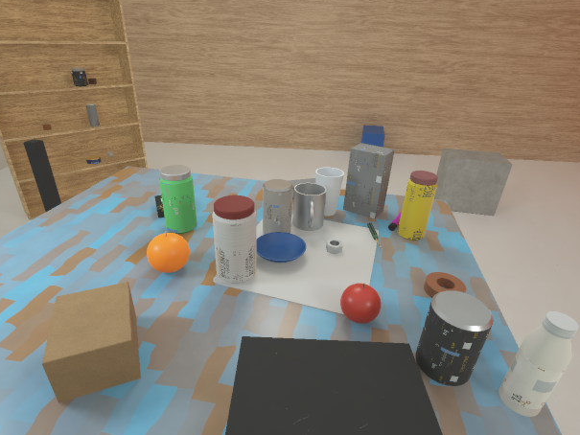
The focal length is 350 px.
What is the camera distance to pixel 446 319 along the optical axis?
0.438 metres

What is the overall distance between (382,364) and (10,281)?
0.656m

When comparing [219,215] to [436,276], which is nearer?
[219,215]

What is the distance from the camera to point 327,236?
2.659ft

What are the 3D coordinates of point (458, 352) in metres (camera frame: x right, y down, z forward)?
(0.212, 0.170, 0.443)

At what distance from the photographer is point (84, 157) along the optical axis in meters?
2.295

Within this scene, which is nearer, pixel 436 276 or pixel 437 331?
pixel 437 331

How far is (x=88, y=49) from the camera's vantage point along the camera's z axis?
6.862 feet

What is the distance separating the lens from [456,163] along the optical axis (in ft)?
7.395

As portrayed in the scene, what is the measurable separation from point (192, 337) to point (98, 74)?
222.8 centimetres

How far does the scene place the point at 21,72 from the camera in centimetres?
191.8

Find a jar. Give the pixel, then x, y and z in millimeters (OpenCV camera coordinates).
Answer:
(235,238), at (-93, 35, 594)

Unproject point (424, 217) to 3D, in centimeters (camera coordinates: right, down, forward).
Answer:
(29.6, -0.1, 77.8)

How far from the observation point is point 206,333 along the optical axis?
21.20 inches

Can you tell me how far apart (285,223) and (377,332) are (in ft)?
1.025

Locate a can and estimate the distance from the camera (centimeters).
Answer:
(277,206), 74.6 centimeters

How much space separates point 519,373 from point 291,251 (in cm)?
43.1

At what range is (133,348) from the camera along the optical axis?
0.439 meters

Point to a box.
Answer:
(367, 179)

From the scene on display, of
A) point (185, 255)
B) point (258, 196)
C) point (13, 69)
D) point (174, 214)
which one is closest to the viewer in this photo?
point (185, 255)
